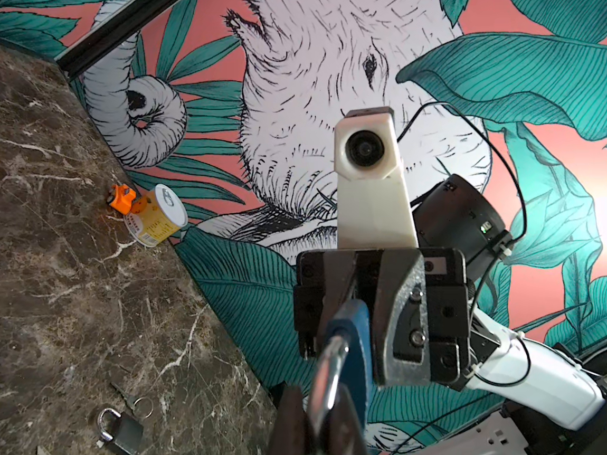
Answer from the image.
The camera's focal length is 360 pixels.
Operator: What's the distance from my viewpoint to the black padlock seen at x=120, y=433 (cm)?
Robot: 34.2
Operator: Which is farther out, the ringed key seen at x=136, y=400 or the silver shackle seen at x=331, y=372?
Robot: ringed key
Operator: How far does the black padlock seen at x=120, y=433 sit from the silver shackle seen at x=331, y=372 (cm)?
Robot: 35.8
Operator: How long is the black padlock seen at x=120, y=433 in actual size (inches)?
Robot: 2.0
